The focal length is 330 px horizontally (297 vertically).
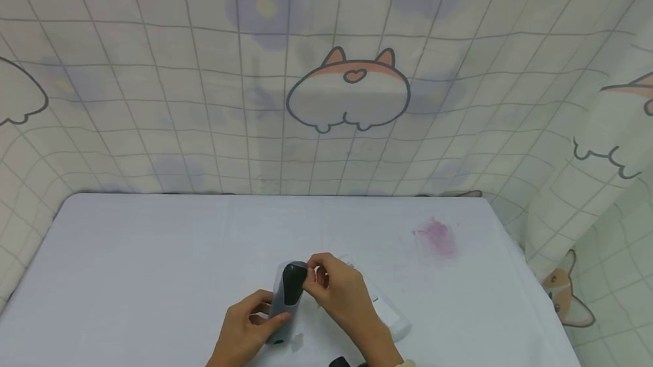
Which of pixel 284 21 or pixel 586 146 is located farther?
pixel 586 146

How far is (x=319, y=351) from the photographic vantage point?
1.863 feet

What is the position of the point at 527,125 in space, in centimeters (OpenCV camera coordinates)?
(40.8, -13.0, 70.3)

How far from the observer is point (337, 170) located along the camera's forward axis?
72.5 centimetres

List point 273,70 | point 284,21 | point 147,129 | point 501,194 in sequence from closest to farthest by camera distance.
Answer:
point 284,21 → point 273,70 → point 147,129 → point 501,194

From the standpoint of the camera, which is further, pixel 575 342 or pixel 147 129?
pixel 575 342

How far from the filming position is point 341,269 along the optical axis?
1.556 feet

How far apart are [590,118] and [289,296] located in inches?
24.56

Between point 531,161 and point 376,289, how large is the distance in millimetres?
489

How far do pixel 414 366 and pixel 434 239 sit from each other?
350mm

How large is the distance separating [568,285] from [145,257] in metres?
0.919

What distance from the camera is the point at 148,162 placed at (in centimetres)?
67.0

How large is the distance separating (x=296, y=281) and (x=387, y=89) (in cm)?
37.6

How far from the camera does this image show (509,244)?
761mm

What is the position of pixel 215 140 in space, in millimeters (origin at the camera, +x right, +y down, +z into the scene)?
(-219, -95, 625)

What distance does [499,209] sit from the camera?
2.842 ft

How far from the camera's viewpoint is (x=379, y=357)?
17.60 inches

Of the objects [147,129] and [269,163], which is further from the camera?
[269,163]

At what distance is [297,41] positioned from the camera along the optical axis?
18.62 inches

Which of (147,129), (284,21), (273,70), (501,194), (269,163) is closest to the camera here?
(284,21)

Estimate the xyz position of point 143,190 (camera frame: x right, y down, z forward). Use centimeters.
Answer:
(-43.7, 2.0, 74.5)

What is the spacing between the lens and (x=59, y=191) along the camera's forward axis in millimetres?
681

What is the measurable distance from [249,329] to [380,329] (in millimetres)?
189
